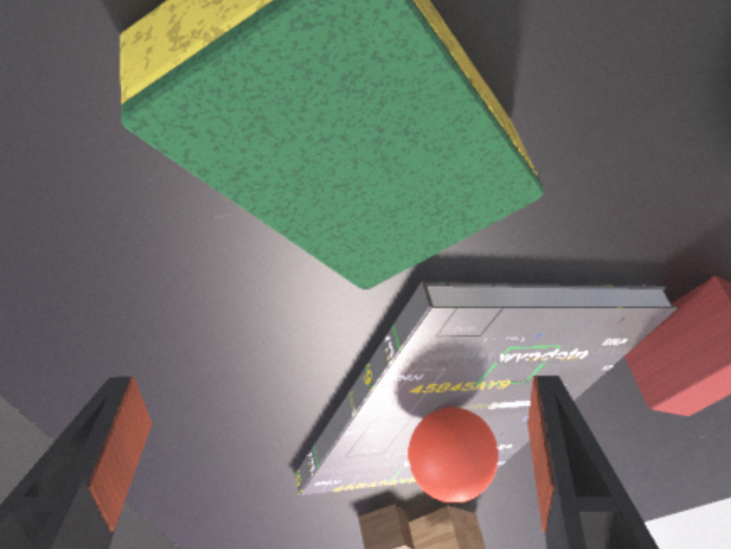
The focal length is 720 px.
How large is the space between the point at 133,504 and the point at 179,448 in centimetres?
7.8

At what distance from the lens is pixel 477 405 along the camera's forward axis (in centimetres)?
41.6

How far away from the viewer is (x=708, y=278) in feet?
1.251

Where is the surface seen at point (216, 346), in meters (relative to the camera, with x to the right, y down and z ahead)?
(-0.065, 0.031, 0.327)

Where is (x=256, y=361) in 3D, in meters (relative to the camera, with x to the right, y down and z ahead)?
(-0.051, 0.040, 0.347)

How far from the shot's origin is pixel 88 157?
8.72 inches

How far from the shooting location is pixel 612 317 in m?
0.361

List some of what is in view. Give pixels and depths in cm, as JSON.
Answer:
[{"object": "ball", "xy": [453, 453], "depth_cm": 37.4}, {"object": "sponge", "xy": [327, 96], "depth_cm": 17.6}, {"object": "book", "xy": [475, 367], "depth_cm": 37.4}, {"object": "block", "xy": [704, 349], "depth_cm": 37.5}, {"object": "cube", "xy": [386, 534], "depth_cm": 57.5}]

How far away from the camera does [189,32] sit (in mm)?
169

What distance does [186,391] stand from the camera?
14.01 inches

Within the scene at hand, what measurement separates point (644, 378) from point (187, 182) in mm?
280

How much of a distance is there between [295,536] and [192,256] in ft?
1.263

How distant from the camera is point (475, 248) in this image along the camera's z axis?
1.009 feet

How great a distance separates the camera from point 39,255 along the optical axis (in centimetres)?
25.3
